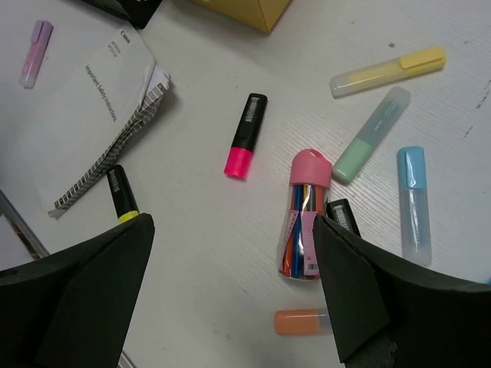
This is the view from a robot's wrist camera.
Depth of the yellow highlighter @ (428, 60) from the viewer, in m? Roughly 0.311 metres.
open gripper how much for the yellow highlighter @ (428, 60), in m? Roughly 0.022 metres.
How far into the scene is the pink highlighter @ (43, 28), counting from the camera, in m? Roughly 0.499 metres.
